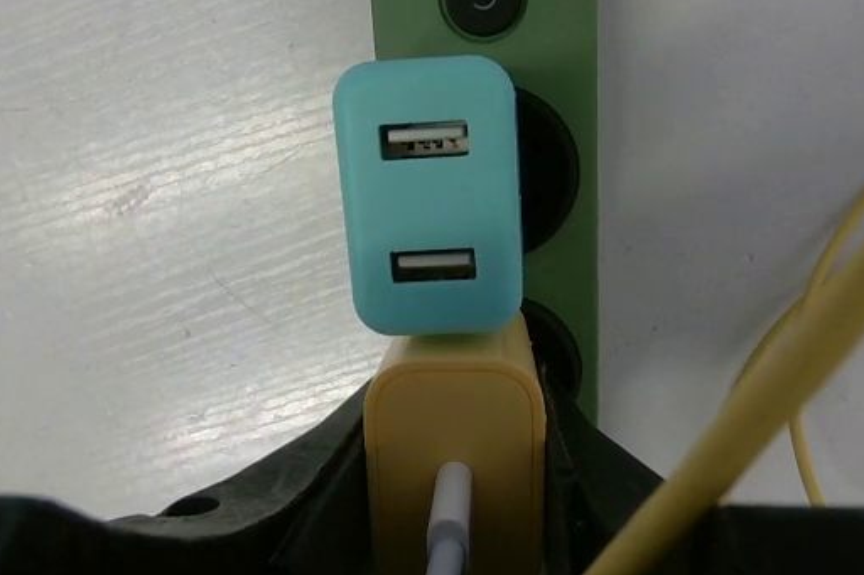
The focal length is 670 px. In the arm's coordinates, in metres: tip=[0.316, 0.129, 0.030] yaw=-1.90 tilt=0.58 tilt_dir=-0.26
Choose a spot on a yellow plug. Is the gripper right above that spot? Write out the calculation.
Yellow plug: pixel (453, 398)
Spot straight below the gripper: (464, 385)
Gap right in the image ≈ 0.002 m
Gap up in the image ≈ 0.019 m
Image right, in the arm's axes = (cos(yaw), sin(yaw)) = (cos(-1.90), sin(-1.90)) = (-0.323, -0.946)
Image up, in the arm's axes = (-sin(yaw), cos(yaw)) = (0.946, -0.323)
Move = gap right · image right + gap up · image up = 0.002 · (-0.323, -0.946) + 0.019 · (0.946, -0.323) = (0.017, -0.008) m
New position = tip + move = (0.316, 0.129) + (0.017, -0.008) = (0.333, 0.121) m
Length of the move = √(0.017² + (-0.008)²) = 0.019 m
Lined up (within 0.02 m)? 0.019 < 0.02, so yes
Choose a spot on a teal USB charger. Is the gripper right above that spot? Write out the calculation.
Teal USB charger: pixel (427, 142)
Spot straight below the gripper: (464, 385)
Gap right in the image ≈ 0.000 m
Gap up in the image ≈ 0.056 m
Image right, in the arm's axes = (cos(yaw), sin(yaw)) = (cos(-1.90), sin(-1.90)) = (-0.323, -0.946)
Image up, in the arm's axes = (-sin(yaw), cos(yaw)) = (0.946, -0.323)
Move = gap right · image right + gap up · image up = 0.000 · (-0.323, -0.946) + 0.056 · (0.946, -0.323) = (0.053, -0.018) m
New position = tip + move = (0.316, 0.129) + (0.053, -0.018) = (0.369, 0.111) m
Length of the move = √(0.053² + (-0.018)²) = 0.056 m
Lined up (within 0.02 m)? 0.056 ≥ 0.02, so no
